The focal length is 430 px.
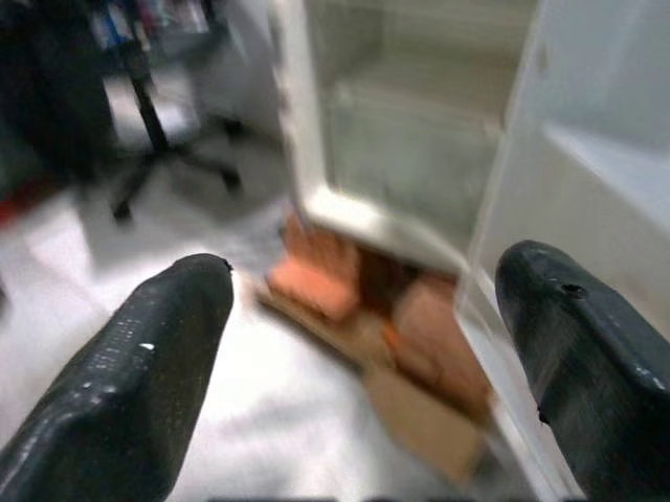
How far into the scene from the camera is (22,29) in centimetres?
88.3

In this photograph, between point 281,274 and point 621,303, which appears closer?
point 621,303

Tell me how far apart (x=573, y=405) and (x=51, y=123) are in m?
1.258

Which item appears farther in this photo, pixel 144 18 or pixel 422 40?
pixel 144 18

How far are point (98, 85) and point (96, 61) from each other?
2.15 inches

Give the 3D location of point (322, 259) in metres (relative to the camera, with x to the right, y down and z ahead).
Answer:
(-0.038, 0.018, 1.024)

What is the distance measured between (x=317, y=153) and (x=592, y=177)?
614 millimetres

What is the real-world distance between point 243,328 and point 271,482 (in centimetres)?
35.6

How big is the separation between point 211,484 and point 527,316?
853mm

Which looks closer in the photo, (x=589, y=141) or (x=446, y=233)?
(x=589, y=141)

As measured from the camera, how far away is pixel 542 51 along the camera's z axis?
0.371 metres

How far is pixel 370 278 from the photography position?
1.035 metres

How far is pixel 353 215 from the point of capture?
902 millimetres

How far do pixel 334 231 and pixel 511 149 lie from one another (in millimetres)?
521

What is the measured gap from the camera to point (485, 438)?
0.775 metres

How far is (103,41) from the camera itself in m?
0.992

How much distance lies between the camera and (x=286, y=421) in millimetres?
856

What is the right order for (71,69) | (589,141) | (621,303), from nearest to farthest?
(621,303), (589,141), (71,69)

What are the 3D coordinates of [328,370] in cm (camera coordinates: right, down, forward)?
(-2.4, 26.1, 93.1)

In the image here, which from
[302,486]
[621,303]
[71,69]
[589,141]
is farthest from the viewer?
[71,69]

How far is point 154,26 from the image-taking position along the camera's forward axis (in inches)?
42.97

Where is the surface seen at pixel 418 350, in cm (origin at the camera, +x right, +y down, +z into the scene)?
(15.4, 19.1, 81.8)

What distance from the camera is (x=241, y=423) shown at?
0.856 metres
